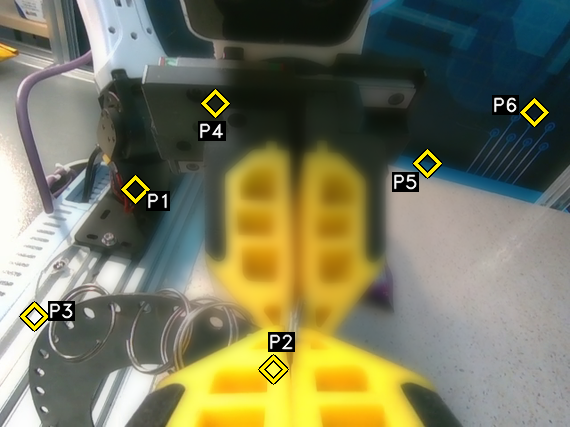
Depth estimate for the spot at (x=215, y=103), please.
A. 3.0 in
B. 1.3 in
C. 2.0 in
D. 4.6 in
D
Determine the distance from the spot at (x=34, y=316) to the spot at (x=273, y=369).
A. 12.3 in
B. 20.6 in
A
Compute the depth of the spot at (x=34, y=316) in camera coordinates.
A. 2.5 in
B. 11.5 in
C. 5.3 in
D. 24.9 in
B
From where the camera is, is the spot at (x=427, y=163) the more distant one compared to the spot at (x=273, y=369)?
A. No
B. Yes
B
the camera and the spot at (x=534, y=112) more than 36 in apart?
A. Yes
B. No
B
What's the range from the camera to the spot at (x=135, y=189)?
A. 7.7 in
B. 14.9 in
B
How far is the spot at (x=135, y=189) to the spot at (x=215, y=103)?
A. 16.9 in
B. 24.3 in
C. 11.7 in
C
